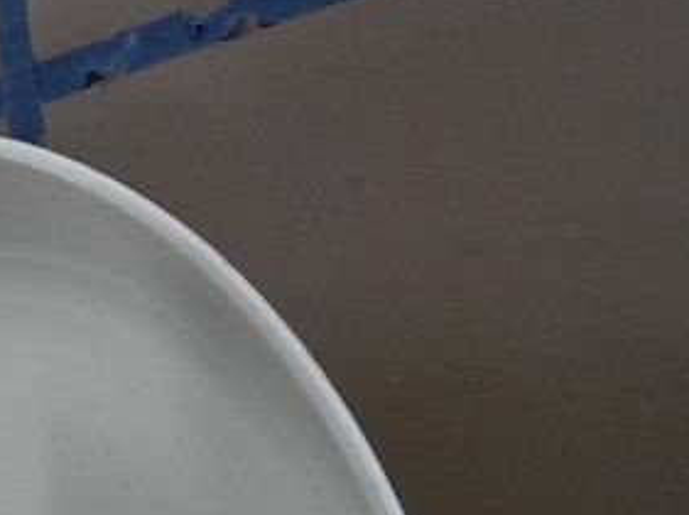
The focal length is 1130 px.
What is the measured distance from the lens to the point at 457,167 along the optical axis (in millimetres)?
218

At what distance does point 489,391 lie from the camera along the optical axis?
0.214 m

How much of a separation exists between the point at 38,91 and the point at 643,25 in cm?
13.9

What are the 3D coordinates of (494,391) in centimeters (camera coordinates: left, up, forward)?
(-2.8, -2.5, 21.3)

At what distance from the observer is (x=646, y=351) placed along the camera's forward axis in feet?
0.662

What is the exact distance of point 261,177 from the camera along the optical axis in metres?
0.237

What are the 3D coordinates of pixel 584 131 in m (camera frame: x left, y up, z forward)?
(-0.044, 0.023, 0.208)

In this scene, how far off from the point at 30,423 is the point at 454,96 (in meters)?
0.101

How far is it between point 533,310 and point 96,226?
81 mm

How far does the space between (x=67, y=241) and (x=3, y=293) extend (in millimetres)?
19

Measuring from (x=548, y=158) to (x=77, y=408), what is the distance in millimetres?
98

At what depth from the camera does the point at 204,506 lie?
0.202m

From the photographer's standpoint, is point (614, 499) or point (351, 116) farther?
point (351, 116)

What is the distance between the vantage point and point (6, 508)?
0.701ft

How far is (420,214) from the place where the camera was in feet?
0.726

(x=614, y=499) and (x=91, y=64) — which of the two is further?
(x=91, y=64)

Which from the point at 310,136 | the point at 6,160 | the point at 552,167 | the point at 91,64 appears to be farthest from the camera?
the point at 91,64

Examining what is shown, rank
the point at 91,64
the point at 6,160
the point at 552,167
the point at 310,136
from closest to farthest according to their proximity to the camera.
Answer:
the point at 6,160
the point at 552,167
the point at 310,136
the point at 91,64

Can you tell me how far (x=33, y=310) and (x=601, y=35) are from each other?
0.380 feet

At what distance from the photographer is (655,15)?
0.203 metres

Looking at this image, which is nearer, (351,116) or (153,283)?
(153,283)

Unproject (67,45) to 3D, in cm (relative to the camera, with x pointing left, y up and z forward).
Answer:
(6.4, 4.9, 26.0)

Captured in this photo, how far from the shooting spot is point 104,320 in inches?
8.02
